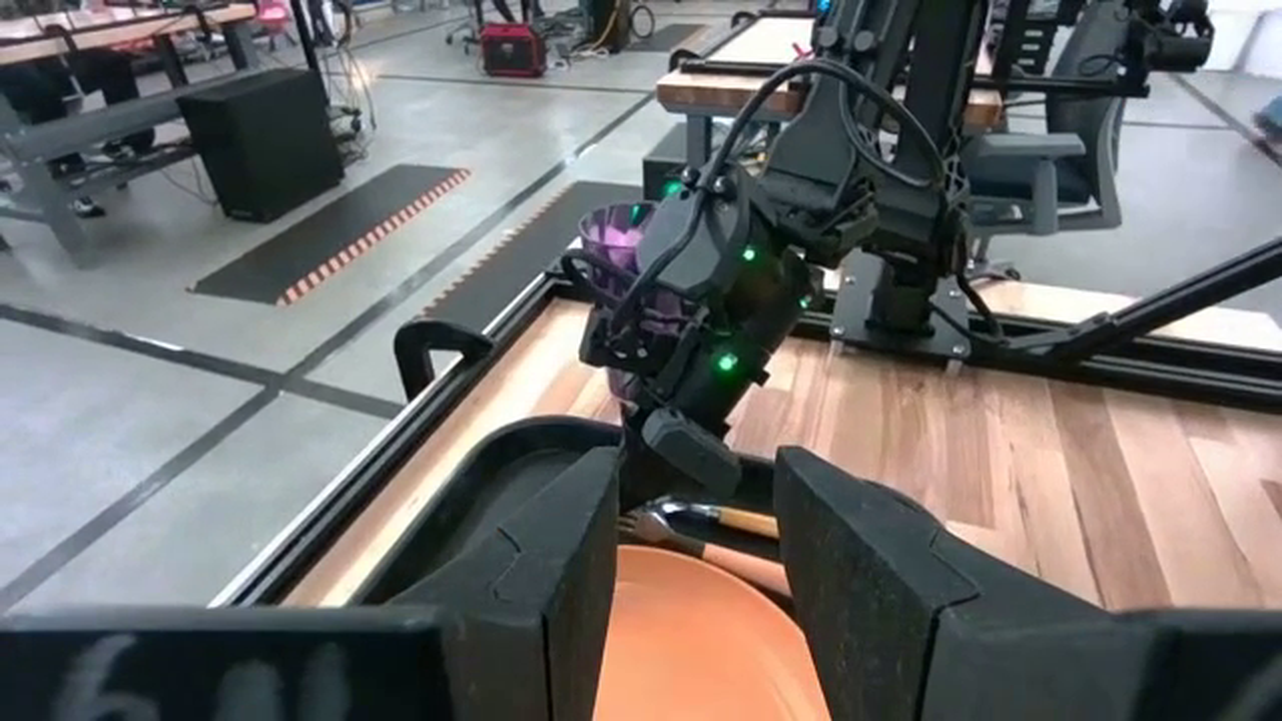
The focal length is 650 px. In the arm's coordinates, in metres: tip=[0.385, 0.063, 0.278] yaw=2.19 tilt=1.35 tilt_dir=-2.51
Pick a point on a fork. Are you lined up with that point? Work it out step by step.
Fork: at (644, 523)
Where the gripper would land if lowered straight down: below the image
Gap right in the image ≈ -0.020 m
Gap up in the image ≈ 0.242 m
Image right, in the arm's axes = (cos(yaw), sin(yaw)) = (cos(2.19), sin(2.19)) = (-0.580, 0.814)
Image up, in the arm's axes = (-sin(yaw), cos(yaw)) = (-0.814, -0.580)
Move = gap right × image right + gap up × image up = -0.020 × (-0.580, 0.814) + 0.242 × (-0.814, -0.580) = (-0.185, -0.157) m
New position = tip + move = (0.385, 0.063) + (-0.185, -0.157) = (0.200, -0.094) m
Length of the move = √((-0.185)² + (-0.157)²) = 0.243 m
Lined up (within 0.02 m)? 0.243 ≥ 0.02, so no
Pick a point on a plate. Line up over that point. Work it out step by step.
Plate: at (706, 661)
Where the gripper would land if lowered straight down: below the image
Gap right in the image ≈ 0.015 m
Gap up in the image ≈ 0.140 m
Image right, in the arm's axes = (cos(yaw), sin(yaw)) = (cos(2.19), sin(2.19)) = (-0.580, 0.814)
Image up, in the arm's axes = (-sin(yaw), cos(yaw)) = (-0.814, -0.580)
Move = gap right × image right + gap up × image up = 0.015 × (-0.580, 0.814) + 0.140 × (-0.814, -0.580) = (-0.123, -0.069) m
New position = tip + move = (0.385, 0.063) + (-0.123, -0.069) = (0.262, -0.006) m
Length of the move = √((-0.123)² + (-0.069)²) = 0.141 m
Already lined up (within 0.02 m)? 0.141 ≥ 0.02, so no
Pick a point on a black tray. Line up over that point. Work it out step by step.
Black tray: at (535, 447)
Where the gripper would land if lowered straight down: below the image
Gap right in the image ≈ -0.110 m
Gap up in the image ≈ 0.328 m
Image right, in the arm's axes = (cos(yaw), sin(yaw)) = (cos(2.19), sin(2.19)) = (-0.580, 0.814)
Image up, in the arm's axes = (-sin(yaw), cos(yaw)) = (-0.814, -0.580)
Move = gap right × image right + gap up × image up = -0.110 × (-0.580, 0.814) + 0.328 × (-0.814, -0.580) = (-0.203, -0.280) m
New position = tip + move = (0.385, 0.063) + (-0.203, -0.280) = (0.182, -0.217) m
Length of the move = √((-0.203)² + (-0.280)²) = 0.346 m
Already lined up (within 0.02 m)? 0.346 ≥ 0.02, so no
